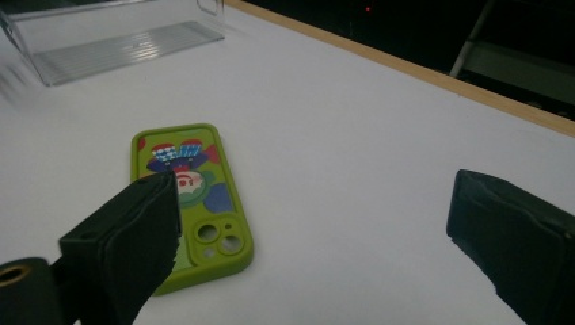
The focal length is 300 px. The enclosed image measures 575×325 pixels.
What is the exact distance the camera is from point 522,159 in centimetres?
29.9

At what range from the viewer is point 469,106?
1.214ft

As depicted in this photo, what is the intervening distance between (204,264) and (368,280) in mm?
106

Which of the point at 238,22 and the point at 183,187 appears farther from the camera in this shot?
the point at 238,22

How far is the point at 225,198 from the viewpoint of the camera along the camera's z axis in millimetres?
217

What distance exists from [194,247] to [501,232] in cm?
16.4

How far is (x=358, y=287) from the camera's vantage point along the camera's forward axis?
189 mm

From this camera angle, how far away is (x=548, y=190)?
267mm

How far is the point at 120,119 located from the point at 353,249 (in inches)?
9.96

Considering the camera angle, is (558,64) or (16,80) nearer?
(16,80)

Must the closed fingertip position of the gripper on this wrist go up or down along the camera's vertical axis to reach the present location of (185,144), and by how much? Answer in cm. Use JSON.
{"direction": "up", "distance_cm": 2.2}

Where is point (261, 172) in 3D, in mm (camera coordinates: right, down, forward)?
(-22, 9, 256)

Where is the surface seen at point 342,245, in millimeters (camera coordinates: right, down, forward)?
(40, 60, 210)

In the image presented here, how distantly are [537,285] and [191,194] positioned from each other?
0.653 feet

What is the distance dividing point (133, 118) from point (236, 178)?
0.135m

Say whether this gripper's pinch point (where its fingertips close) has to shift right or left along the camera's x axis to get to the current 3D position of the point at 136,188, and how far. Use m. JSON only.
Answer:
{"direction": "left", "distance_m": 0.047}

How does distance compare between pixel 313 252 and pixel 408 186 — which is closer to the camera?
pixel 313 252

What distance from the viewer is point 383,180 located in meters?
0.262

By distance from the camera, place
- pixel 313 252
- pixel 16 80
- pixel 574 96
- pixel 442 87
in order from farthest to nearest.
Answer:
pixel 574 96 → pixel 442 87 → pixel 16 80 → pixel 313 252

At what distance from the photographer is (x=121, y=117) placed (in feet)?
0.976

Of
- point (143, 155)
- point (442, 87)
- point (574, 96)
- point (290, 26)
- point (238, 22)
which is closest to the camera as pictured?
point (143, 155)

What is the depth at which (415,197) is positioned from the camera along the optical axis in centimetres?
25.0

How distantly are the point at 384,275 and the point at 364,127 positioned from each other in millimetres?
167

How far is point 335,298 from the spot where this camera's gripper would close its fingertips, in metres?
0.107

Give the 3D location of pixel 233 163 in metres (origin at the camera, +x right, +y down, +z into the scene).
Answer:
(-0.047, 0.001, 0.262)

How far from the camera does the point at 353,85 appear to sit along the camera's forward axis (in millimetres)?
386

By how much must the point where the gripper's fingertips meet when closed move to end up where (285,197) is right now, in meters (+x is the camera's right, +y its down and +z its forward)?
(-0.010, 0.022, 0.127)
